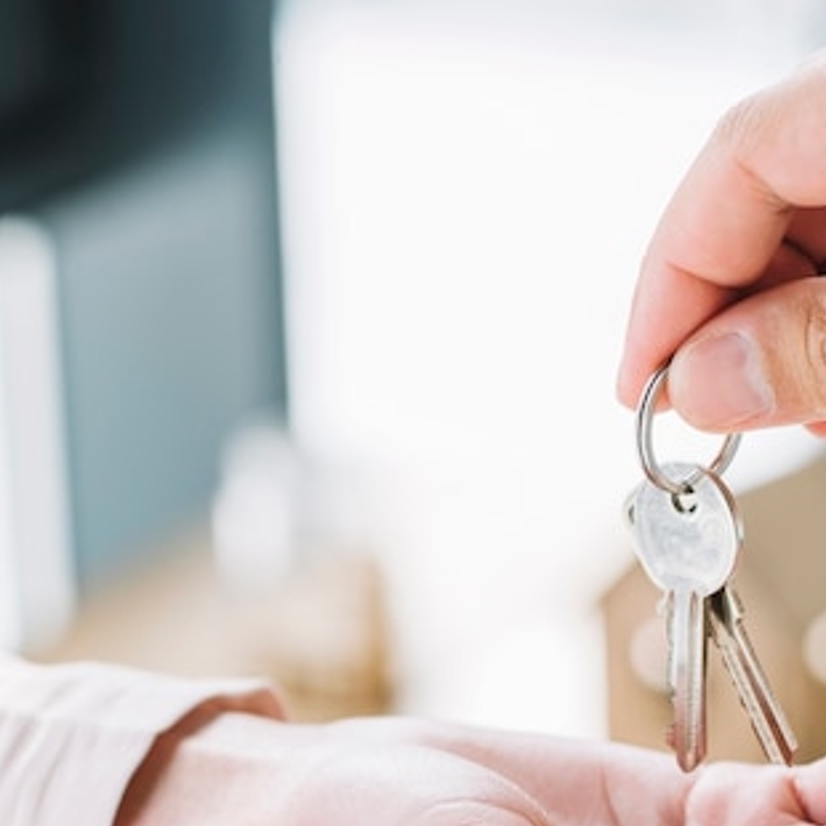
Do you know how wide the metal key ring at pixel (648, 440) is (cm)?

2.0 cm.

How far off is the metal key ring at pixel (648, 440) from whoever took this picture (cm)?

73.1 cm.

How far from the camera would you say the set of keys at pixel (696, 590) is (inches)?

29.2 in.

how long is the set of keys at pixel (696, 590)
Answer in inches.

2.9 in.

